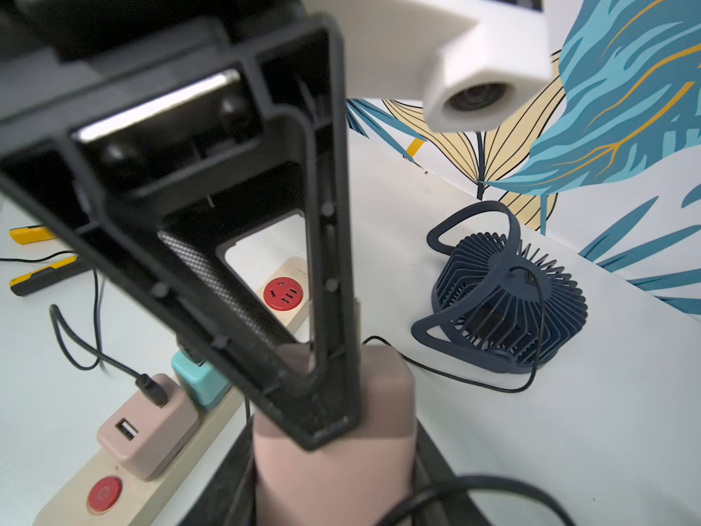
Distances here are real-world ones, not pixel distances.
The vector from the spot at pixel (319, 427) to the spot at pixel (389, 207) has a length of 41 centimetres.
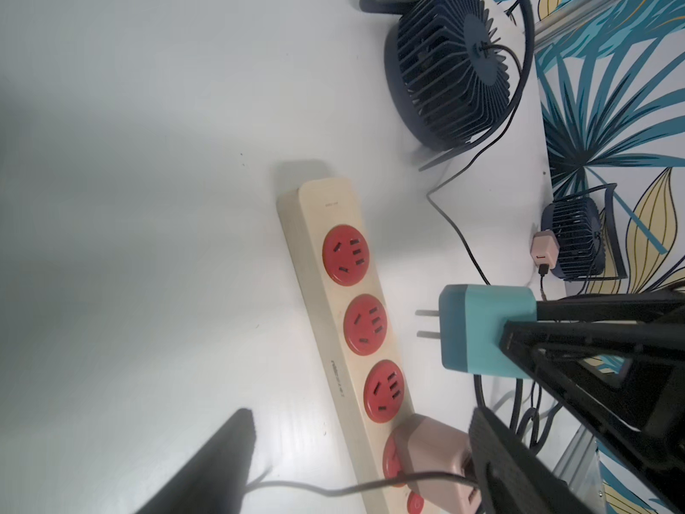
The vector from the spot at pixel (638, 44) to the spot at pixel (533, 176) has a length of 28 centimetres.
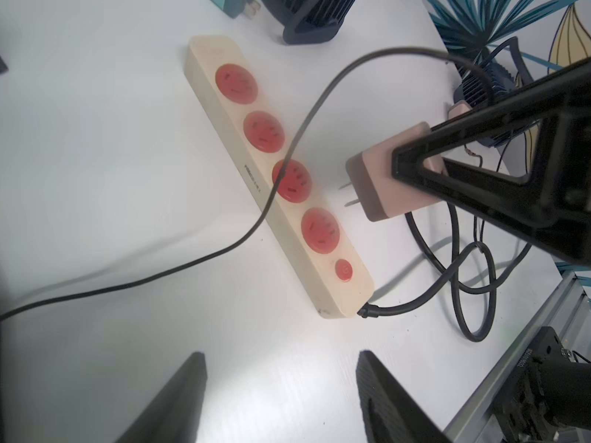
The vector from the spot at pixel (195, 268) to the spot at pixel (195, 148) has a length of 9 centimetres.
